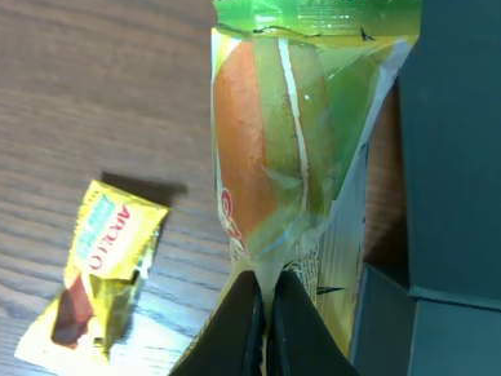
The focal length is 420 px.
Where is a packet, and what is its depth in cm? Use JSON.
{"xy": [65, 344], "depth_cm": 23.7}
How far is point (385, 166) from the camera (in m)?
0.281
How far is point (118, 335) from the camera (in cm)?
25.4
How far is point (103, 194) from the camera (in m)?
0.254
